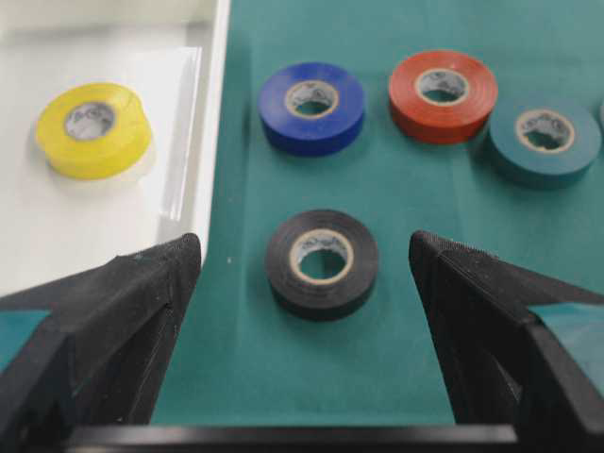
Query: At what distance from the camera does the black roll located at x=321, y=263 appear?
Result: 14.4 inches
Query: Find the distance between point x=73, y=181 and the camera.
Result: 16.2 inches
Query: Give the depth of point x=65, y=217 relative to the camera.
Result: 15.6 inches
Query: Out of point x=296, y=368 and point x=71, y=78, which one is the farther away?
Result: point x=71, y=78
Query: Can you measure the black roll located at x=321, y=263 to point x=71, y=78?
Result: 10.0 inches
Query: So is point x=577, y=398 further from the camera than 6 inches, would you say? (Y/N)
Result: N
Query: How far from the camera would you say point x=248, y=200 is?
Result: 15.6 inches
